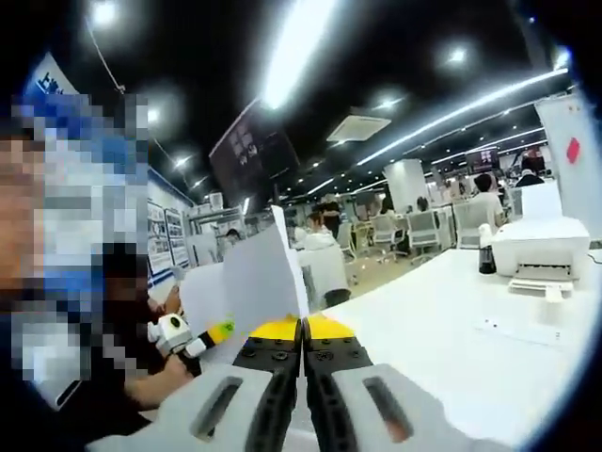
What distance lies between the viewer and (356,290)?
2590 mm

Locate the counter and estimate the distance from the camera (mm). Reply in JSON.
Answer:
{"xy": [451, 348], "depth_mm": 260}

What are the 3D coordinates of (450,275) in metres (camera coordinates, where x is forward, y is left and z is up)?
(0.594, -0.575, -0.181)

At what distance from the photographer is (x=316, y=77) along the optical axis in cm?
198.1

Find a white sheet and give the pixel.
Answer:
(259, 278)

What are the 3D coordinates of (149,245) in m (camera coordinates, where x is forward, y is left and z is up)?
(2.070, 2.049, -0.223)

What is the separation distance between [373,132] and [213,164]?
126.24 inches

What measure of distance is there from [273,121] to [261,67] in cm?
175.1

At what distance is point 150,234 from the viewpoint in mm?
2190

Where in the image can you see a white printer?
(541,250)

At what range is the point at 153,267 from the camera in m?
2.070

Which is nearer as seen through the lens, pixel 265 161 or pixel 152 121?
pixel 265 161

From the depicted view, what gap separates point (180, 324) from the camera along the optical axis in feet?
0.920

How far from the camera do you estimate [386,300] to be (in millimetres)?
595

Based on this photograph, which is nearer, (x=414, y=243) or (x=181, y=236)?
(x=414, y=243)

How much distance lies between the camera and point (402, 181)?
214.82 inches

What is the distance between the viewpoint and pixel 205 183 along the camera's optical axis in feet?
14.622

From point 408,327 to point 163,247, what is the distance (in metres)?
3.263

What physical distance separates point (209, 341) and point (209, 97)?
268.8cm

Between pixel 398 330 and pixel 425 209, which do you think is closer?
pixel 398 330
